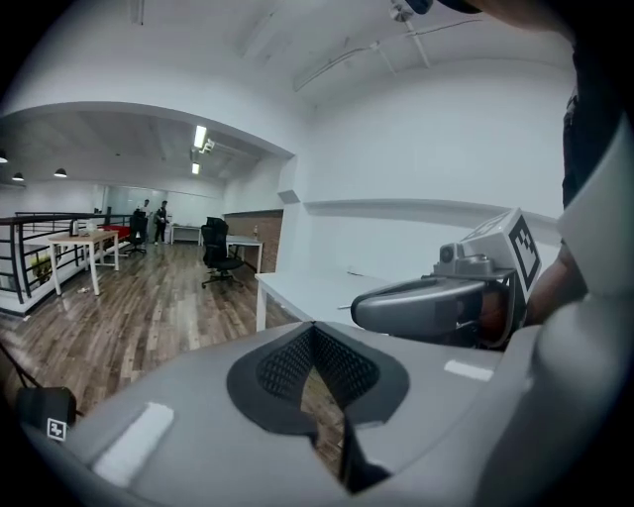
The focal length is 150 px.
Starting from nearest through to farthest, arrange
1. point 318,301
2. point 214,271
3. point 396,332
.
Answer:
point 396,332 < point 318,301 < point 214,271

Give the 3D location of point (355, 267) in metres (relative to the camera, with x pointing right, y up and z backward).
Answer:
(0.406, -0.160, -1.456)

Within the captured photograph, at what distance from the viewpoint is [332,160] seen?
5.339ft

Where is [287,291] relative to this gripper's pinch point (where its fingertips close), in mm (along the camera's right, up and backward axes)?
(-155, -168, -697)

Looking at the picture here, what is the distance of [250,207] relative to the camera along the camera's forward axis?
337.9 cm

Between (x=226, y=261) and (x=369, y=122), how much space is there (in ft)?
8.902

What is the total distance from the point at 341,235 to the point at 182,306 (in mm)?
2145

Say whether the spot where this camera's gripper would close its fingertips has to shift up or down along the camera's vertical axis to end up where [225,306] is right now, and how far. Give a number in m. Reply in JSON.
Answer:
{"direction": "down", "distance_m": 0.664}

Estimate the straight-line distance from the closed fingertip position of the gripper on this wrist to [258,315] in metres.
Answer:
1.114

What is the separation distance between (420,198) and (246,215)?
398.1 cm

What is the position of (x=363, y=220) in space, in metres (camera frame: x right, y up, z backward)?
(0.514, 0.333, -1.519)

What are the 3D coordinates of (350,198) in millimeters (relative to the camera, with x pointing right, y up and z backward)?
(365, 545, -1456)

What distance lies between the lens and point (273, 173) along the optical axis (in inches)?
106.13

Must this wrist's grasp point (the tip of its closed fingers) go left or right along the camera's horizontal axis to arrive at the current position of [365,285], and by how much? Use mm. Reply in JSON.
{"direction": "right", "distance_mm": 383}

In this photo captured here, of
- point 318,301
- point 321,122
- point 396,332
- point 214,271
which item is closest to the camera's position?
point 396,332

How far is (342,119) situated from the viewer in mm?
1526

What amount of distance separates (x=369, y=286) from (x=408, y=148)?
1.244 m

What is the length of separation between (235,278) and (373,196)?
2747 mm

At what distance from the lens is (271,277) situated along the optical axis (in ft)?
3.268

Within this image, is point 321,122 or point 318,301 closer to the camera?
point 318,301

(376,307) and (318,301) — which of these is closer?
(376,307)

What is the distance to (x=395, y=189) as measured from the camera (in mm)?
1134

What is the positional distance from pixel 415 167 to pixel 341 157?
841 millimetres

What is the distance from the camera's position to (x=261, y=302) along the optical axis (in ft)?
3.325

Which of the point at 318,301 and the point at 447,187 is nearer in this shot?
the point at 318,301

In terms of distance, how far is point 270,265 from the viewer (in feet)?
9.347

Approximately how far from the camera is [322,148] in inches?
68.86
